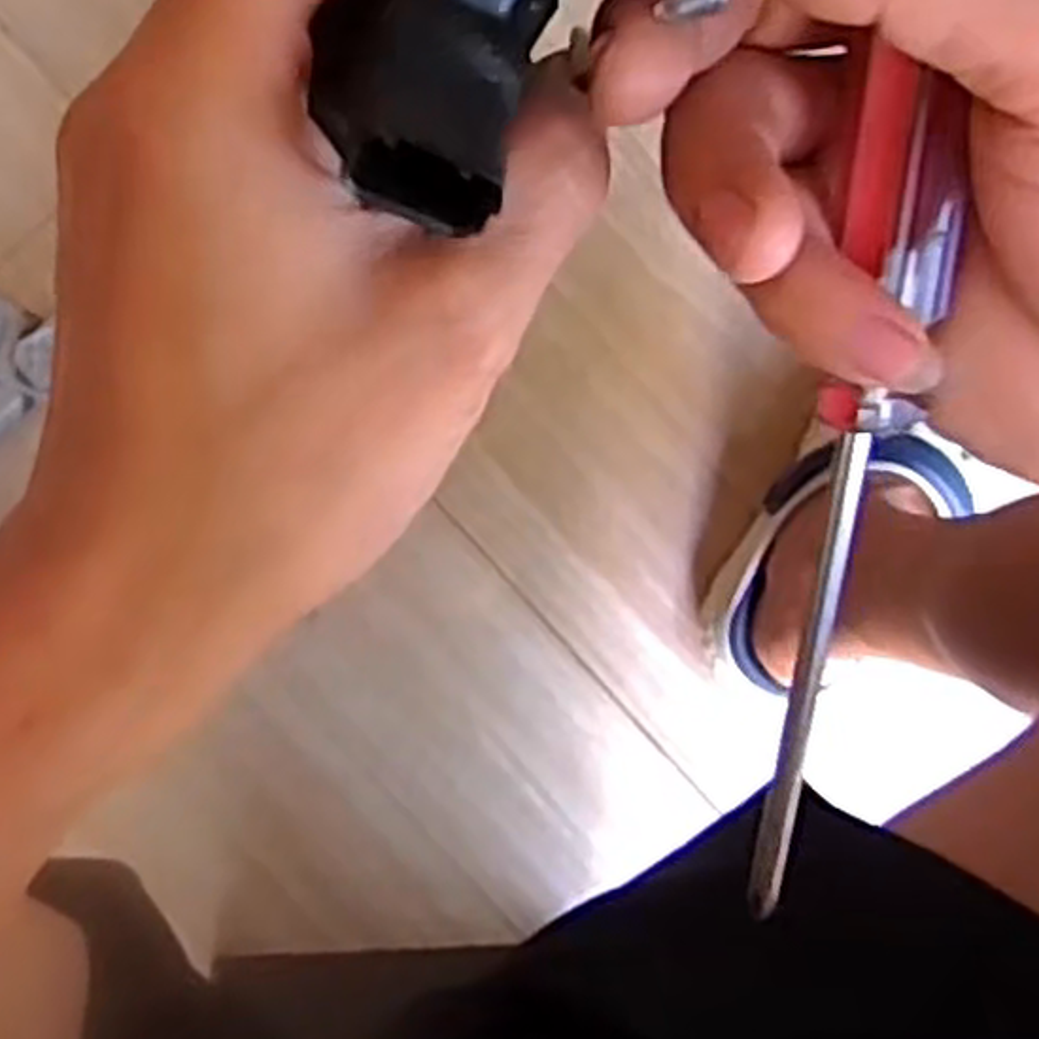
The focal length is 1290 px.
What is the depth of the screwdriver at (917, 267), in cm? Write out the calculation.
Edge pixels: (883, 40), (767, 919)
Physical size parallel to the image plane ≈ 16.2 cm
Size in the image = √((883 − 767)² + (919 − 40)²) = 887 px
Depth = focal length × physical size / size in the image = 1290 × 16.2 / 887 = 23.6 cm
